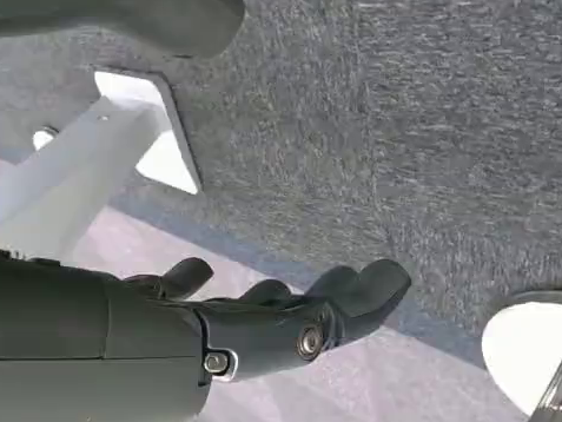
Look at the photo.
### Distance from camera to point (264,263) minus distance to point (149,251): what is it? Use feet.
-1.4 ft

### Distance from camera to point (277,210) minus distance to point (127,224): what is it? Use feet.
-1.9 ft

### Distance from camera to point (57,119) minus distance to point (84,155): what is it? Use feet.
1.7 ft

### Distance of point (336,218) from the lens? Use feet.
3.2 ft

